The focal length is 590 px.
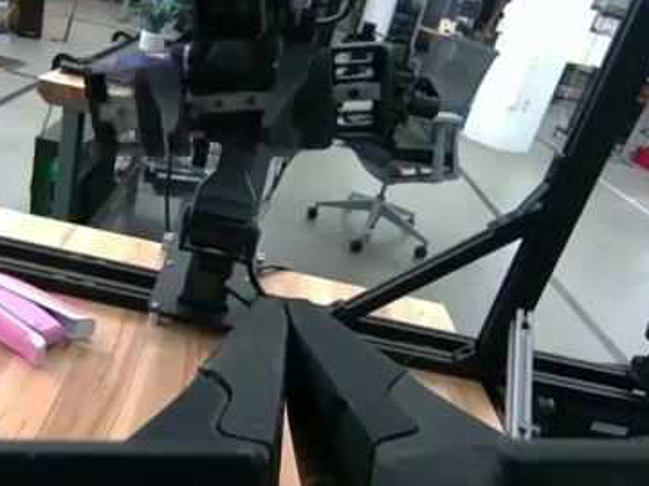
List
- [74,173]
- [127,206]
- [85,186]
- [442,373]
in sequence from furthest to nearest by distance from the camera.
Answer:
[127,206] → [85,186] → [74,173] → [442,373]

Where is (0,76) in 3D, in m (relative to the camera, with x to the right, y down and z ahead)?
(-2.591, -1.339, 4.316)

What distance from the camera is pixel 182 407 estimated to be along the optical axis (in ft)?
0.209

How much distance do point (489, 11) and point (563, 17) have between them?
0.565 m

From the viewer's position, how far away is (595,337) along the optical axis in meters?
3.005

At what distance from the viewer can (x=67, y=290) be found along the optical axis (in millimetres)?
679

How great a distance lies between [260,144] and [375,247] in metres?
2.883

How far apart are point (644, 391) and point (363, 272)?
2.115 meters

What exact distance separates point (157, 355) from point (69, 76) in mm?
1328

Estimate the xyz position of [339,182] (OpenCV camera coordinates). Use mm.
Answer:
(89, -417, 4062)

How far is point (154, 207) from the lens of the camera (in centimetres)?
262.8

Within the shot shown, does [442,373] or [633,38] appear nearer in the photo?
[633,38]

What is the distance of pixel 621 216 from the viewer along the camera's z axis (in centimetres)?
508.1

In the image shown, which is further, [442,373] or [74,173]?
[74,173]

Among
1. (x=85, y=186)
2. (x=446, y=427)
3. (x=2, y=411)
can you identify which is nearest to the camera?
(x=446, y=427)

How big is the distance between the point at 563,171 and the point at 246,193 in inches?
13.38

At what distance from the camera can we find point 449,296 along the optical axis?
2.851 m

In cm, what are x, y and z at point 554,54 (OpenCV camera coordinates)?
(187.2, -156.3, 508.1)

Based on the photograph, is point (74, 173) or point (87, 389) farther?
point (74, 173)

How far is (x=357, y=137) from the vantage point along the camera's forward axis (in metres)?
0.388

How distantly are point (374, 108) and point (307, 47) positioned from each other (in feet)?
0.193

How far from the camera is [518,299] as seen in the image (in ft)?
2.380

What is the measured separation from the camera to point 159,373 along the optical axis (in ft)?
2.014
